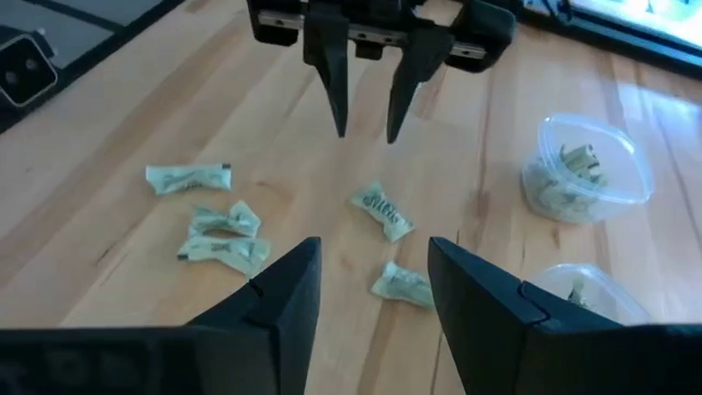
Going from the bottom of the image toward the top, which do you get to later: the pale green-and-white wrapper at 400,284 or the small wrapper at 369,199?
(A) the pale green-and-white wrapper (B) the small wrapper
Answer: (B) the small wrapper
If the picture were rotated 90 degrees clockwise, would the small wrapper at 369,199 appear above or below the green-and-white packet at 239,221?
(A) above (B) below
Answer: (B) below
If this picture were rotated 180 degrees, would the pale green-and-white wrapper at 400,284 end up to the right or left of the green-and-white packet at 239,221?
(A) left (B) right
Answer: (A) left
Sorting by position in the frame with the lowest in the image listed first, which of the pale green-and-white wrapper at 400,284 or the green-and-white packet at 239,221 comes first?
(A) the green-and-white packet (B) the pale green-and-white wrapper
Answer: (B) the pale green-and-white wrapper
